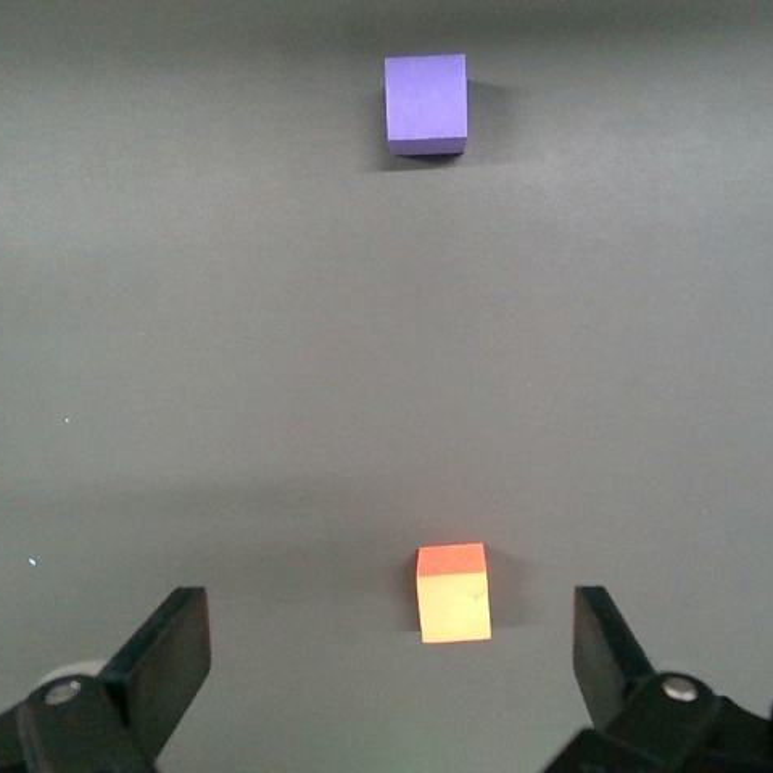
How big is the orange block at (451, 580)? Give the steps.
Physical span: about 8.2 cm
Edge pixels: (449, 544), (456, 639)
Apparent span = sqrt((456 - 449)^2 + (639 - 544)^2) = 95 px
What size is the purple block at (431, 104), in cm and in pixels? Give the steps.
Physical span: about 6.0 cm
Edge pixels: (387, 106), (466, 103)
Apparent span = sqrt((466 - 387)^2 + (106 - 103)^2) = 79 px
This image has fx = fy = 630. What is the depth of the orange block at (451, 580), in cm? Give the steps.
Distance from the camera = focal length * physical span / apparent span = 630 * 8.2 / 95 = 54.4 cm
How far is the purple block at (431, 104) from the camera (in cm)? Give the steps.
Distance from the camera = focal length * physical span / apparent span = 630 * 6.0 / 79 = 47.8 cm
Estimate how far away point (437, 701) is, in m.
0.62
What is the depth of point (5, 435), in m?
0.58
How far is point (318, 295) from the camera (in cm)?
55.1
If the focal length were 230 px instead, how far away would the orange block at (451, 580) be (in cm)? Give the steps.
Distance from the camera = focal length * physical span / apparent span = 230 * 8.2 / 95 = 19.9 cm
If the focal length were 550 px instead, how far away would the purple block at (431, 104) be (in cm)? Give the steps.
Distance from the camera = focal length * physical span / apparent span = 550 * 6.0 / 79 = 41.8 cm
